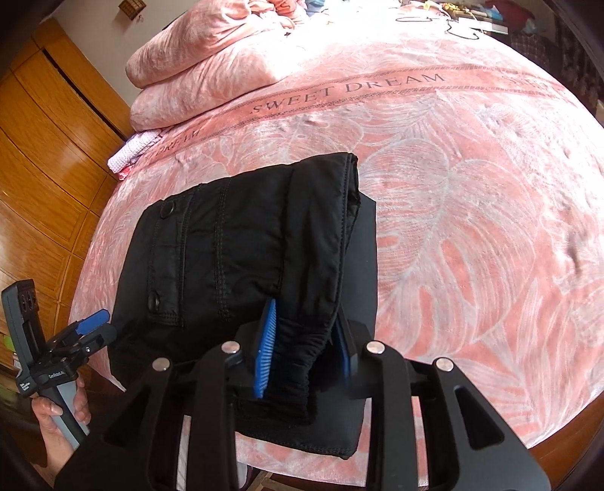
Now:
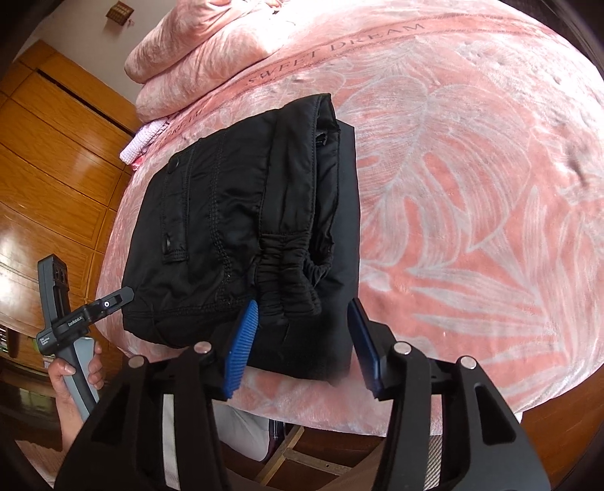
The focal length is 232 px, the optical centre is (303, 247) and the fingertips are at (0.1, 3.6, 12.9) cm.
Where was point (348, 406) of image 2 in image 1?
[358, 470]
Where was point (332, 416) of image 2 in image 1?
[341, 476]
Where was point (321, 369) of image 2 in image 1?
[334, 449]
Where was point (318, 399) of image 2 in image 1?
[328, 465]
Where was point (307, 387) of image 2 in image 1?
[318, 456]
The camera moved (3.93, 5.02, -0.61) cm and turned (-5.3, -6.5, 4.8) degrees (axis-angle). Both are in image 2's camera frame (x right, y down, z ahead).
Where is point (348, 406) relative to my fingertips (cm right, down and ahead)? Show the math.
Match in image 1: (358, 470)
Lens distortion: too large to triangulate
Depth by eye ~ 13.2 cm
Right of the camera ~ 3.2 cm
Down from the camera ~ 11.1 cm
Offset = (right, down, depth) - fingertips = (3.2, 11.1, 13.2) - (0.1, 3.6, 12.9) = (3.1, 7.5, 0.3) cm
Is that point where the fingertips would close? no
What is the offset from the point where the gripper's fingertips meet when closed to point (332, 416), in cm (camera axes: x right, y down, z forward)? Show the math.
Match in image 1: (341, 476)
Lens distortion: too large to triangulate
Depth by eye ~ 13.6 cm
Right of the camera ~ 2.2 cm
Down from the camera ~ 12.3 cm
Offset = (right, down, depth) - fingertips = (2.2, 12.3, 13.6) - (0.1, 3.6, 12.9) = (2.1, 8.7, 0.7) cm
Is that point where the fingertips would close? no
